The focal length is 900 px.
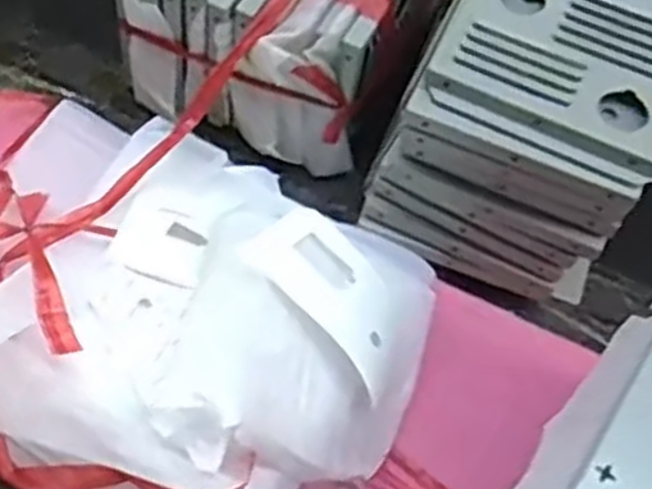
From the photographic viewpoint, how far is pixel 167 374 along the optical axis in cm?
60.8

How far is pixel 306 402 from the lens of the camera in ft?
1.989

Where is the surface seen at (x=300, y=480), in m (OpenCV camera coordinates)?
(-0.018, 0.152, 0.597)

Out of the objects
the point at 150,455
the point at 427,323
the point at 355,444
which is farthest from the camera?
the point at 427,323

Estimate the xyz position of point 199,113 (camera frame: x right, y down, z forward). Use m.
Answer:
(-0.097, -0.101, 0.677)

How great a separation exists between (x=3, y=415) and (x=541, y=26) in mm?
444

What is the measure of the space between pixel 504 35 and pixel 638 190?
129mm

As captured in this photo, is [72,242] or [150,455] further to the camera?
[72,242]

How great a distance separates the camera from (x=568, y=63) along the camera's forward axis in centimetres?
59.9

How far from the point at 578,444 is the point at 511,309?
0.213 m

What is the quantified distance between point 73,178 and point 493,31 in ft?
1.160

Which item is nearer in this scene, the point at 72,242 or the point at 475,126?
the point at 475,126

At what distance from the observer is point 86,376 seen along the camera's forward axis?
613 mm

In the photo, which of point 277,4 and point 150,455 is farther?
point 277,4

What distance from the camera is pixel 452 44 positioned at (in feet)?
1.955

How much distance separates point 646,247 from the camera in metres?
0.846

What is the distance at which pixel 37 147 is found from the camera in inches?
29.07

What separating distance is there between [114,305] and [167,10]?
0.762 feet

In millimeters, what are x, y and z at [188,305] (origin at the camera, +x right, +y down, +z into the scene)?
(-98, 44, 640)

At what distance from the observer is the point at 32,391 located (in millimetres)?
596

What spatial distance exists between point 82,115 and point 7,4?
0.173 meters

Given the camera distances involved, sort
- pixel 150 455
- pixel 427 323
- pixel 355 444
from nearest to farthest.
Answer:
pixel 150 455, pixel 355 444, pixel 427 323

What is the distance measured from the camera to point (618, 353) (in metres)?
0.565
